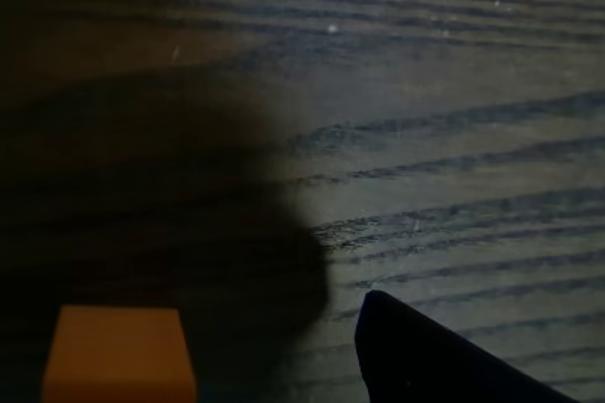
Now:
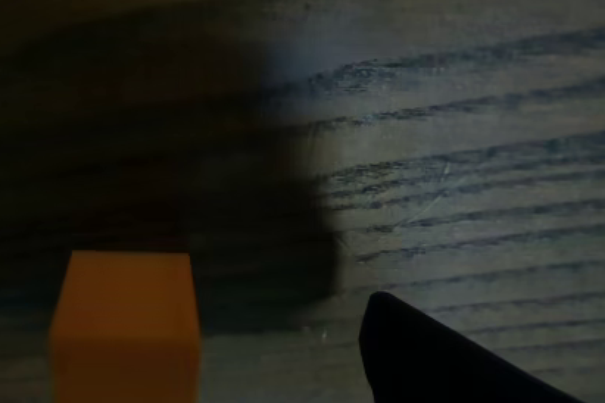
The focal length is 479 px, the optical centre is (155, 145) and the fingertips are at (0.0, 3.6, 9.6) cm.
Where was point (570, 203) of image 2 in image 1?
[528, 260]
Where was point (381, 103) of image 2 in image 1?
[355, 163]
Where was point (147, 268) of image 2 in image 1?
[141, 317]
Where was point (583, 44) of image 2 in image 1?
[520, 115]
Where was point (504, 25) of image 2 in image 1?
[453, 96]
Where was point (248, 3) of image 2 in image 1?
[235, 70]
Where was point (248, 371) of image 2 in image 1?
out of view
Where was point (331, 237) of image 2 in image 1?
[315, 292]
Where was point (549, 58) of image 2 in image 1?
[493, 126]
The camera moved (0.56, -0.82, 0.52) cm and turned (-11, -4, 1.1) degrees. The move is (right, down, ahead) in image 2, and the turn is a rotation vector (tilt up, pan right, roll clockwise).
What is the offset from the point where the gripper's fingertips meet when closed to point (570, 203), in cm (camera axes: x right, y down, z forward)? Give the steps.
Same point in image 1: (528, 260)
Lens distortion: small
With the camera's turn undone = (528, 260) rotated by (11, 4, -1.1) degrees = (575, 162)
Disparity in y = 162 - 203 = -41 px
Pixels from centre = 162 - 145 = 17 px
Depth = (focal length * move down - pixels from centre * move ahead) / disparity = (479 * (-0.82) - 17 * 0.52) / (-41) = (-392.78 - 8.84) / (-41) = -401.62 / (-41) = 9.8 cm
Right of the camera = (x - centre x) * depth / focal length = (570 - 155) * 9.8 / 479 = 8.5 cm
Down from the camera = (y - centre y) * depth / focal length = (203 - 145) * 9.8 / 479 = 1.2 cm
From the fingertips = (right, down, depth) - fingertips = (8.5, 1.2, 9.8) - (0.0, 3.6, 9.6) = (8.5, -2.4, 0.2) cm
Between the fingers? no
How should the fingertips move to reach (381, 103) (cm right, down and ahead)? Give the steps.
Same point in image 1: (355, 163)
Lens distortion: small
With the camera's turn undone = (355, 163) rotated by (11, 4, -1.1) degrees = (398, 65)
Disparity in y = 65 - 103 = -38 px
Pixels from centre = 65 - 145 = -80 px
Depth = (focal length * move down - pixels from centre * move ahead) / disparity = (479 * (-0.82) - (-80) * 0.52) / (-38) = (-392.78 - (-41.6)) / (-38) = -351.18 / (-38) = 9.2 cm
Right of the camera = (x - centre x) * depth / focal length = (381 - 155) * 9.2 / 479 = 4.3 cm
Down from the camera = (y - centre y) * depth / focal length = (103 - 145) * 9.2 / 479 = -0.8 cm
From the fingertips = (right, down, depth) - fingertips = (4.3, -0.8, 9.2) - (0.0, 3.6, 9.6) = (4.3, -4.4, -0.4) cm
Between the fingers? no
